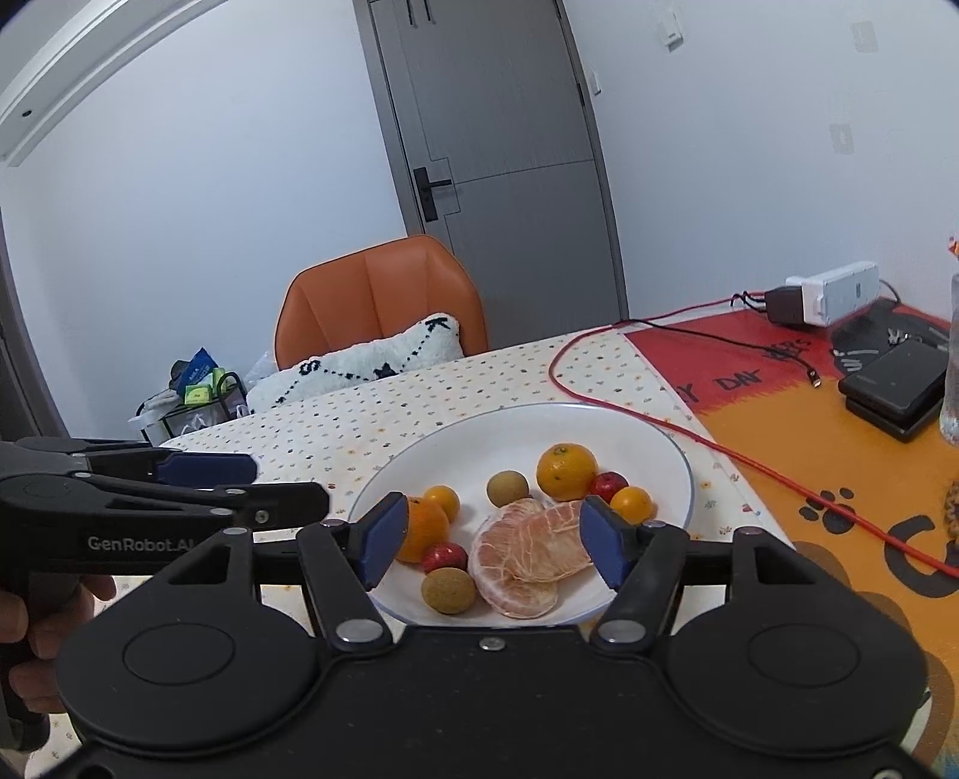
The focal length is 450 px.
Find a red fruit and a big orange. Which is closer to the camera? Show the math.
Red fruit: pixel (441, 555), depth: about 23.2 cm
Big orange: pixel (567, 469), depth: about 27.2 cm
Compare the depths: 23.2 < 27.2
Closer to the camera: red fruit
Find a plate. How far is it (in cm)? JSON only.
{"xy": [461, 455], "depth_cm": 33.3}
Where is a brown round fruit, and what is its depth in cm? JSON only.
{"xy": [448, 591], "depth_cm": 20.9}
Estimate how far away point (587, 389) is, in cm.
43.9
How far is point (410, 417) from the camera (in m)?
0.470
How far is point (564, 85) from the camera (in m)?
1.565
